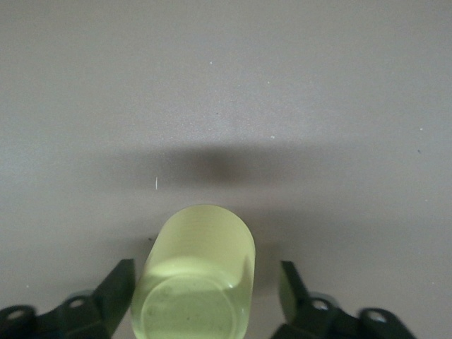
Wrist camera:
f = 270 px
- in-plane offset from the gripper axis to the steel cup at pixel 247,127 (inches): No steel cup visible
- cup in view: Yes
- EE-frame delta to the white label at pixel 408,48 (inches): Not in this picture
